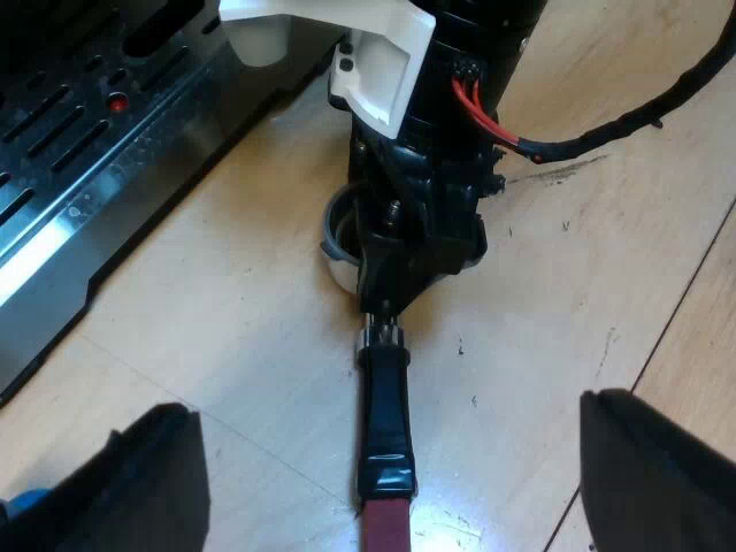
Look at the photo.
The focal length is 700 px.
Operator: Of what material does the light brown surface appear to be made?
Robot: Wood
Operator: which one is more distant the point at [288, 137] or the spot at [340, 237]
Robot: the point at [288, 137]
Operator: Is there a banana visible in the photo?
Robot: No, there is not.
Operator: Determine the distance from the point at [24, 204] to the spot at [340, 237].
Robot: around 14.5 cm
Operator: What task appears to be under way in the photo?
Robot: Preparing coffee with a portafilter
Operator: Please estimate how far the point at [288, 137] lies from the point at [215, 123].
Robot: around 5.5 cm
